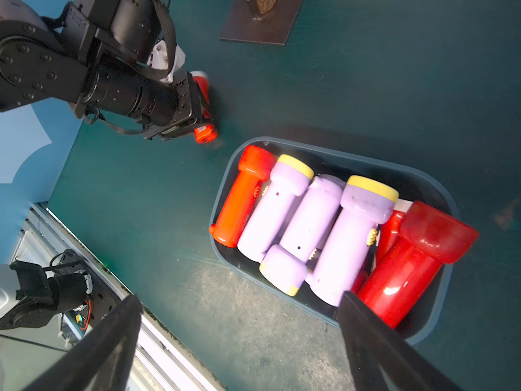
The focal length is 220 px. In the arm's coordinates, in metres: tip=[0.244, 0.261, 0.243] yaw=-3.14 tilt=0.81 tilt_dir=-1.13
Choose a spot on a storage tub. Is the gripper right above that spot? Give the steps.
Storage tub: pixel (343, 155)
Where the gripper would land: (290, 274)
Gap right in the picture ≈ 0.061 m
Gap up in the picture ≈ 0.118 m
Picture right, in the arm's axes = (cos(yaw), sin(yaw)) = (cos(-3.14), sin(-3.14)) = (-1.000, -0.002)
Picture up, in the arm's axes = (-sin(yaw), cos(yaw)) = (0.002, -1.000)
Move = gap right × picture right + gap up × picture up = 0.061 × (-1.000, -0.002) + 0.118 × (0.002, -1.000) = (-0.061, -0.118) m
Goal = tip + move = (0.244, 0.261) + (-0.061, -0.118) = (0.183, 0.143) m
Length of the move = √((-0.061)² + (-0.118)²) = 0.133 m
Lined up (within 0.02 m)? 0.133 ≥ 0.02, so no
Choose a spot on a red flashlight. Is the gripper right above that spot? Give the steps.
Red flashlight: pixel (206, 133)
Where the gripper would land: (290, 274)
Gap right in the picture ≈ -0.140 m
Gap up in the picture ≈ 0.200 m
Picture right, in the arm's axes = (cos(yaw), sin(yaw)) = (cos(-3.14), sin(-3.14)) = (-1.000, -0.002)
Picture up, in the arm's axes = (-sin(yaw), cos(yaw)) = (0.002, -1.000)
Move = gap right × picture right + gap up × picture up = -0.140 × (-1.000, -0.002) + 0.200 × (0.002, -1.000) = (0.140, -0.200) m
Goal = tip + move = (0.244, 0.261) + (0.140, -0.200) = (0.384, 0.061) m
Length of the move = √(0.140² + (-0.200)²) = 0.244 m
Lined up (within 0.02 m)? 0.244 ≥ 0.02, so no
